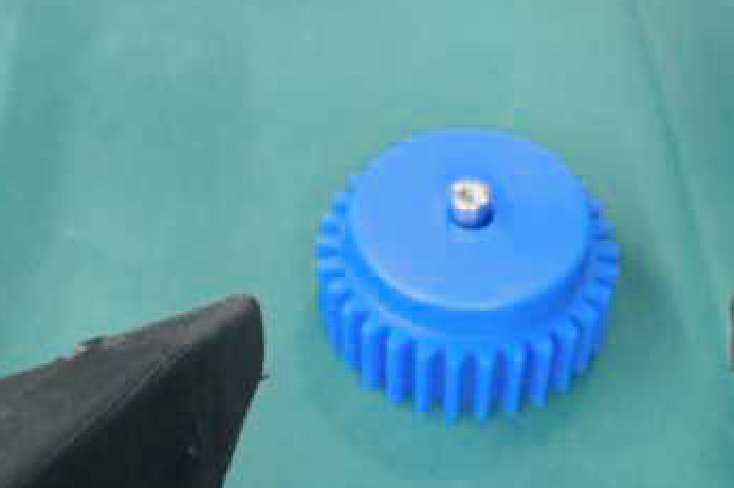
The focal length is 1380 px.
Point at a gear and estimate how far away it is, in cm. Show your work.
Location: (468, 269)
Opposite edges: (316, 274), (616, 274)
Size in pixels = 616 − 316 = 300 px
True size ≈ 9.0 cm
Distance from the camera = focal length × true size / size in pixels = 1380 × 9.0 / 300 = 41.4 cm
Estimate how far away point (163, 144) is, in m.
0.473
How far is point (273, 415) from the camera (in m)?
0.407
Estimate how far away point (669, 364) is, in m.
0.427
